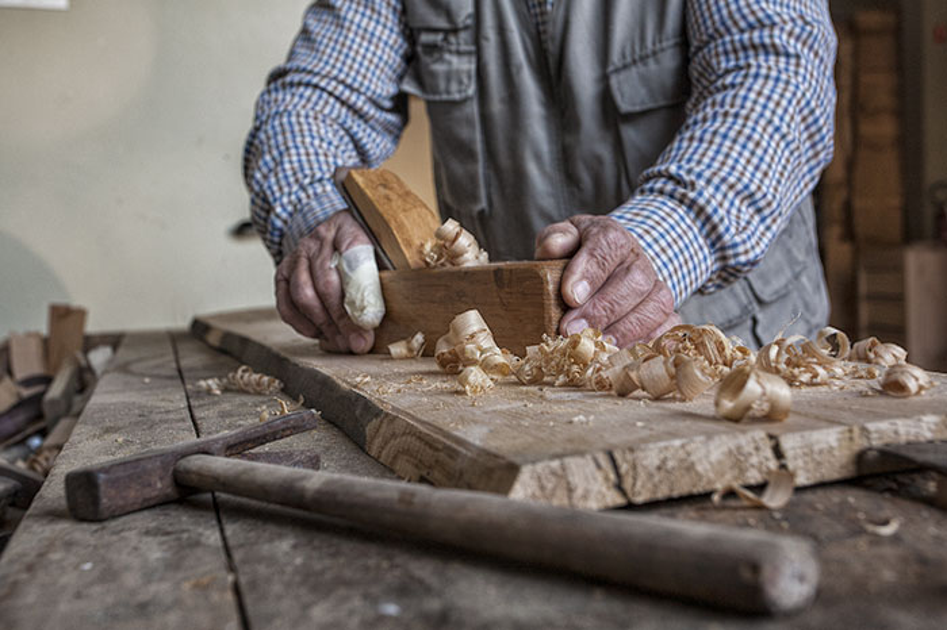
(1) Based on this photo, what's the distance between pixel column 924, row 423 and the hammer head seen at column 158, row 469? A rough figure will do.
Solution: 12 inches
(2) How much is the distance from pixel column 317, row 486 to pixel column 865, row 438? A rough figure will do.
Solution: 8 inches
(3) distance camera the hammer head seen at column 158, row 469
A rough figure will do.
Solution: 18 inches
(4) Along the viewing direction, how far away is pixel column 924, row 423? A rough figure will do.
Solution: 18 inches
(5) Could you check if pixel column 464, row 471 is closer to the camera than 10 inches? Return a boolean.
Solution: false
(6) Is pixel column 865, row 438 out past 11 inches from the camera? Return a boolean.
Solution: true
